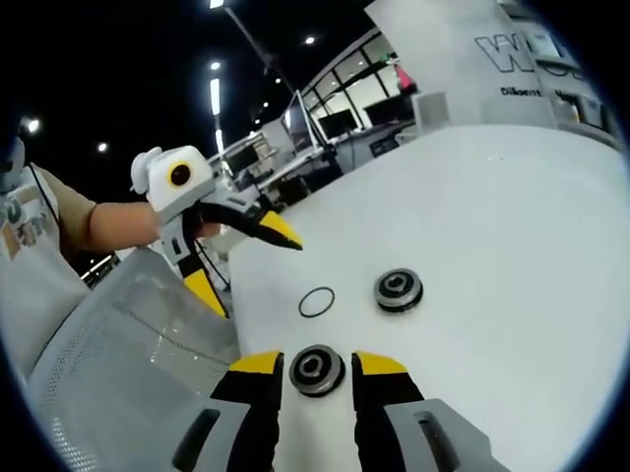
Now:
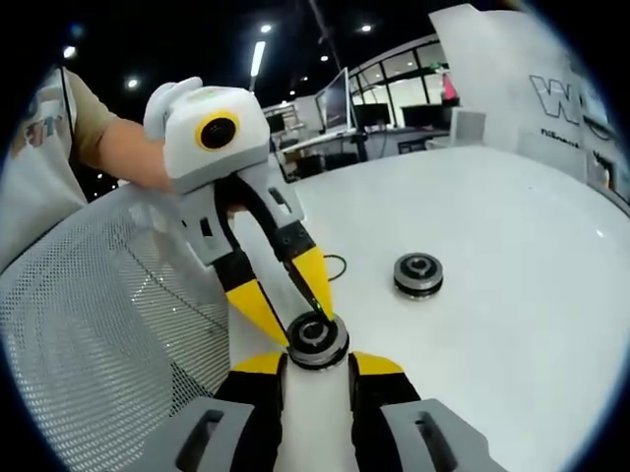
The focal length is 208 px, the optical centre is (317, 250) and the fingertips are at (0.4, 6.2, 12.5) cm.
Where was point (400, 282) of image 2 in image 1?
[382, 304]
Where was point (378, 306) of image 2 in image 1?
[367, 327]
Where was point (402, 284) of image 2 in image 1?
[384, 305]
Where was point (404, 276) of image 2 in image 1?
[384, 298]
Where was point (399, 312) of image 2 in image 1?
[387, 328]
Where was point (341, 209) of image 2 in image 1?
[323, 237]
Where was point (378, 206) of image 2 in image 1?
[356, 224]
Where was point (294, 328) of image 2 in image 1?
[295, 366]
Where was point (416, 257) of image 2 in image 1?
[393, 274]
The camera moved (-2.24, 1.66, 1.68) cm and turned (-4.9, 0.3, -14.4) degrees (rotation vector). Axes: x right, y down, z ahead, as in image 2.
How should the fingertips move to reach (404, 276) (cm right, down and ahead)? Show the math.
Same point in image 1: (384, 298)
Lens distortion: too large to triangulate
Depth by eye: about 15.0 cm
Right of the camera: about 6.7 cm
Down from the camera: about 2.0 cm
Offset = (right, down, depth) - fingertips = (6.7, 2.0, 15.0) - (0.4, 6.2, 12.5) = (6.3, -4.2, 2.5) cm
Is that point where the fingertips would close? no
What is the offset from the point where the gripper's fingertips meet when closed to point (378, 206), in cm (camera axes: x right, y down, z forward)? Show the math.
Same point in image 1: (356, 224)
Lens distortion: too large to triangulate
Depth by eye: about 31.4 cm
Right of the camera: about 9.7 cm
Down from the camera: about -7.0 cm
Offset = (right, down, depth) - fingertips = (9.7, -7.0, 31.4) - (0.4, 6.2, 12.5) = (9.3, -13.2, 18.9) cm
Is that point where the fingertips would close? no
